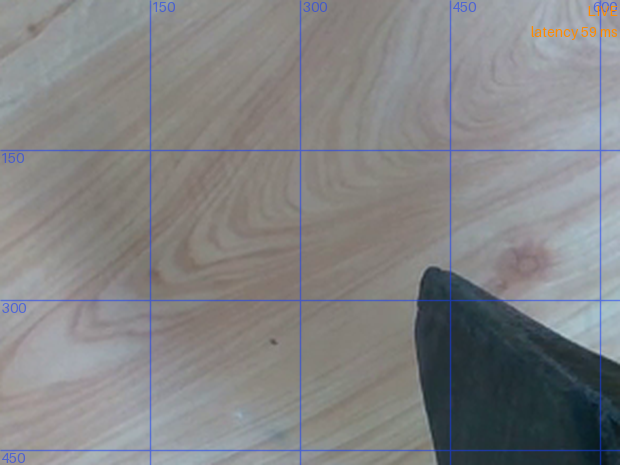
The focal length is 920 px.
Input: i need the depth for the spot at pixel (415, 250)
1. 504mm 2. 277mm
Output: 2. 277mm
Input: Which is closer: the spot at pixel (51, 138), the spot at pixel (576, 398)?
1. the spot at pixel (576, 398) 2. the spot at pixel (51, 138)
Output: 1. the spot at pixel (576, 398)
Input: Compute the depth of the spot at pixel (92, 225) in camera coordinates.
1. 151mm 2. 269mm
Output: 2. 269mm
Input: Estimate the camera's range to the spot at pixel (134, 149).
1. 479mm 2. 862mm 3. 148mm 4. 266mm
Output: 4. 266mm
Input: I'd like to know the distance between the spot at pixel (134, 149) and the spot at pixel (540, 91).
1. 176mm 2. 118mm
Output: 2. 118mm
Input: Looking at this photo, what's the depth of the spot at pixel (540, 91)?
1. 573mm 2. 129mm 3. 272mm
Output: 3. 272mm
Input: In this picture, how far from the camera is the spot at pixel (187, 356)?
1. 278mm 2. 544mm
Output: 1. 278mm
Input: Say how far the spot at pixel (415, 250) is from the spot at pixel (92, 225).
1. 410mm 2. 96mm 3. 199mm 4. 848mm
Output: 2. 96mm
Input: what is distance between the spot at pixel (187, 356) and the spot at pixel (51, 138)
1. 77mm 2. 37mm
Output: 1. 77mm
